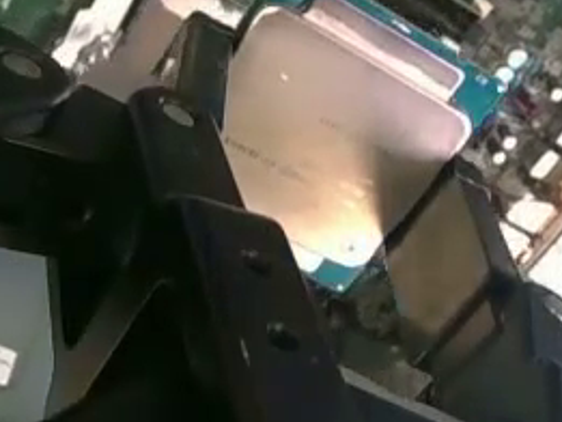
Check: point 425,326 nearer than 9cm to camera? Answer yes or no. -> No.
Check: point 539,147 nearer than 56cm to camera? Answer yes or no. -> Yes.
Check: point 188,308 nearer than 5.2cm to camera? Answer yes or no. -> No.
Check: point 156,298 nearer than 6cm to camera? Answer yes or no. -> No.
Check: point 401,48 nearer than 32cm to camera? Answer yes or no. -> Yes.
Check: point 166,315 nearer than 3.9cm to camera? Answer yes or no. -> No.
